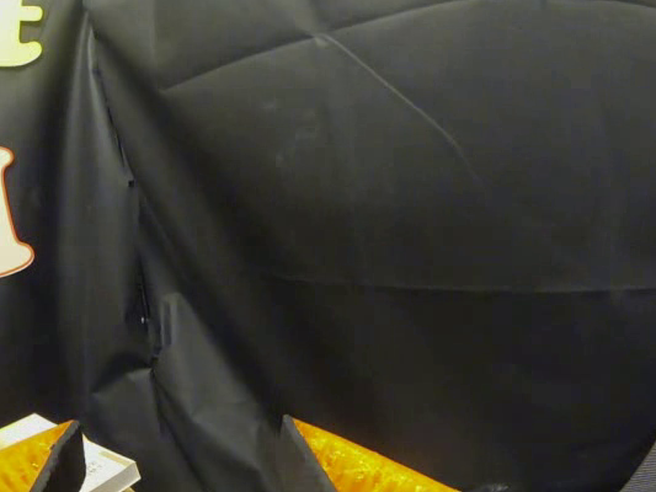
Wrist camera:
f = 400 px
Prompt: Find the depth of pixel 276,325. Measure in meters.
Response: It's roughly 0.623 m from the lens.

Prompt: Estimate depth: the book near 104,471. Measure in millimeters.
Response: Close to 365 mm.

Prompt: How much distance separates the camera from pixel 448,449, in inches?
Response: It's about 19.4 in away.

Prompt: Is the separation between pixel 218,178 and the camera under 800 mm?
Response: yes

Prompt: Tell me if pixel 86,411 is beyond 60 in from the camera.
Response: no

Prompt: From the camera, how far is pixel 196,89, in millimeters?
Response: About 579 mm.

